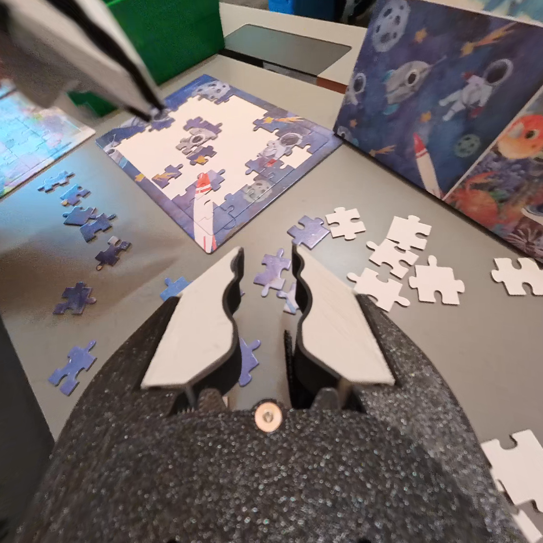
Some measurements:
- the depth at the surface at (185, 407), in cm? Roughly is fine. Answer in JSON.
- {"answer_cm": 6}
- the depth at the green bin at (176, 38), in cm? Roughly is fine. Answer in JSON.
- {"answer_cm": 37}
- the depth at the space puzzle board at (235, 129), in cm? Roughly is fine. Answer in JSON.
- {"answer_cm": 32}
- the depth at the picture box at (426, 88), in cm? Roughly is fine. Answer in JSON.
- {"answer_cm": 19}
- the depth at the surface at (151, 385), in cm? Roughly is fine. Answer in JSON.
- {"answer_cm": 6}
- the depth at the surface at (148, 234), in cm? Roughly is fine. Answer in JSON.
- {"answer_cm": 25}
